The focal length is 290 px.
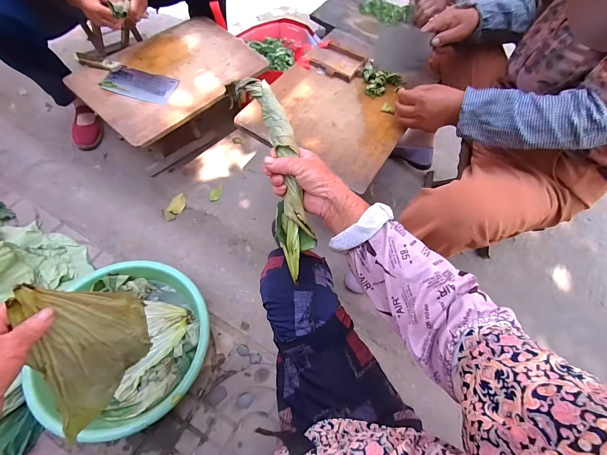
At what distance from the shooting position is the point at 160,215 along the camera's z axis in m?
0.930

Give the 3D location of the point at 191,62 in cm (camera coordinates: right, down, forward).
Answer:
(-34.9, -51.3, 91.3)

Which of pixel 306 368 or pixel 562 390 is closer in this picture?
pixel 562 390

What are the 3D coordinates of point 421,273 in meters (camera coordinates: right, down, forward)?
(0.137, 0.054, 0.342)

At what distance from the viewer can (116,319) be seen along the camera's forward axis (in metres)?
0.419

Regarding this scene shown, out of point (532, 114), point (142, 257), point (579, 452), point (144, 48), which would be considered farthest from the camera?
point (144, 48)

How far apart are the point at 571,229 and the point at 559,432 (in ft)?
4.227

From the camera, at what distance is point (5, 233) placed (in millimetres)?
773

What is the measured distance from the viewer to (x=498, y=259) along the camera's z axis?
1020mm

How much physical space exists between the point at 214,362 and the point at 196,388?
64 mm

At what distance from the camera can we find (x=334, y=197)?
0.384 m

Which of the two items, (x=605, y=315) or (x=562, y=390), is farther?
(x=605, y=315)

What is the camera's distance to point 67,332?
346mm

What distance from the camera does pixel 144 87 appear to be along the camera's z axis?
2.765 feet

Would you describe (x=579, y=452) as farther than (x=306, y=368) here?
No

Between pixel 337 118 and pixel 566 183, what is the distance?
0.525 metres

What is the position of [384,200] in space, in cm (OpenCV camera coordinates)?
(29.5, -9.9, 107.7)

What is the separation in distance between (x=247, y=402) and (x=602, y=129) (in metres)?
0.871

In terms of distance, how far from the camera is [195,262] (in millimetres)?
831

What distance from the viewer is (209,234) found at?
93.7 centimetres

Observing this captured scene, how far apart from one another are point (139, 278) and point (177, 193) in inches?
14.96

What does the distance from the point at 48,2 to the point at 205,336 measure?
3.253 feet

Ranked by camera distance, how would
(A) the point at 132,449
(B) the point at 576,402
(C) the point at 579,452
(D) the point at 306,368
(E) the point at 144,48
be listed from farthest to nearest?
(E) the point at 144,48 → (A) the point at 132,449 → (D) the point at 306,368 → (B) the point at 576,402 → (C) the point at 579,452
